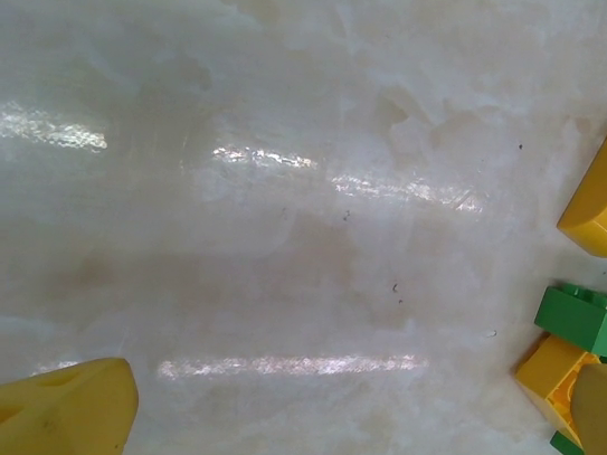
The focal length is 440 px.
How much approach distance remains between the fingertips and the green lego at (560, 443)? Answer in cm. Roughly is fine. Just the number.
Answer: 8
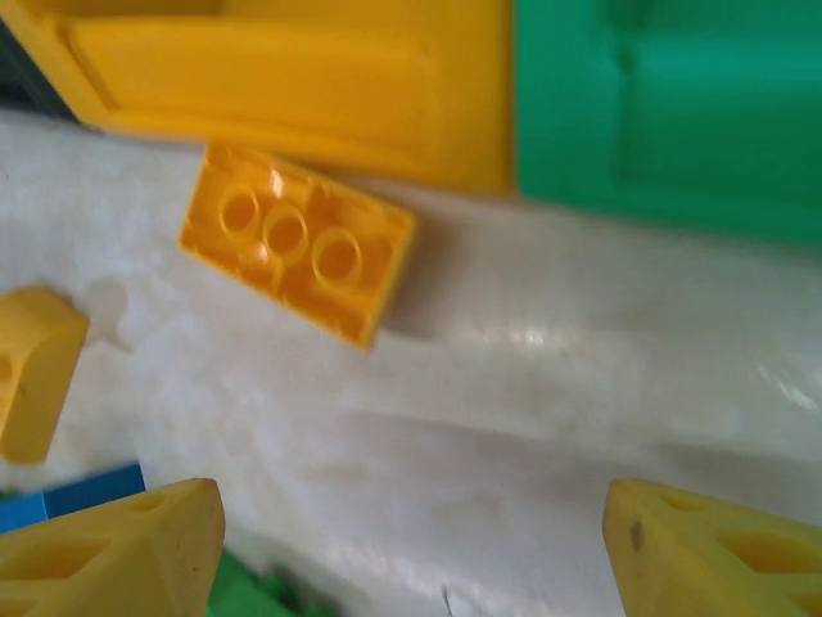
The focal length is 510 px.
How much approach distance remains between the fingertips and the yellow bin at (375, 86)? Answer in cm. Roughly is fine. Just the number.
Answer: 3
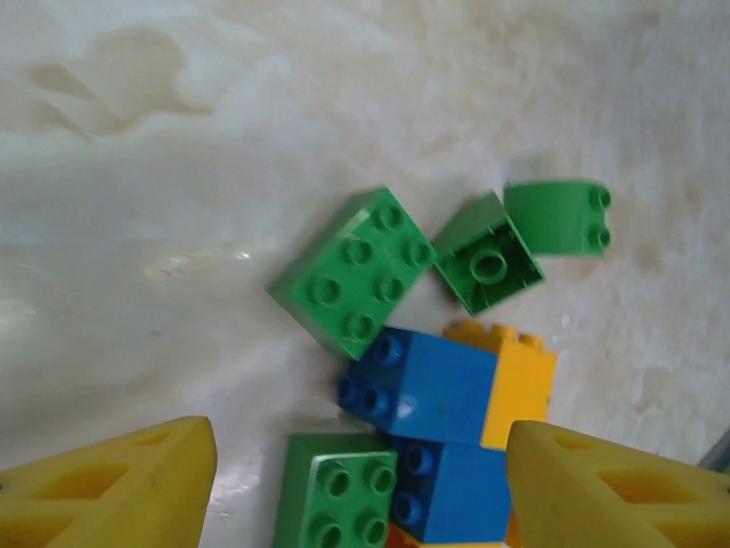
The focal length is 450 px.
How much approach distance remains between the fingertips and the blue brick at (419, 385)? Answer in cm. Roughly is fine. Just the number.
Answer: 4
